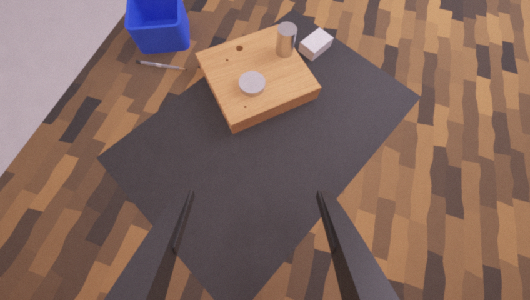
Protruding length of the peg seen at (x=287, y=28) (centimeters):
5
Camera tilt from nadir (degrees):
20
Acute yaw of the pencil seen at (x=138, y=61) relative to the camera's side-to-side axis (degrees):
10
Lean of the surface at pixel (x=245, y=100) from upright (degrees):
90
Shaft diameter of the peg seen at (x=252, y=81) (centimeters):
5
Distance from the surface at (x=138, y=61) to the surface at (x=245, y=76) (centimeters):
25
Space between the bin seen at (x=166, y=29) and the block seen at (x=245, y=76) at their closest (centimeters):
5
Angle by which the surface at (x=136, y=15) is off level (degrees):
89
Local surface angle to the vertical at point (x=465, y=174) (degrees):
90
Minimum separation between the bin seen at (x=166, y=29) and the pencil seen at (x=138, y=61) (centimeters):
2
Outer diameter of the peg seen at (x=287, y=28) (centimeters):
4
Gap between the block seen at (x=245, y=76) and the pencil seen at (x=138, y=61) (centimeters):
3
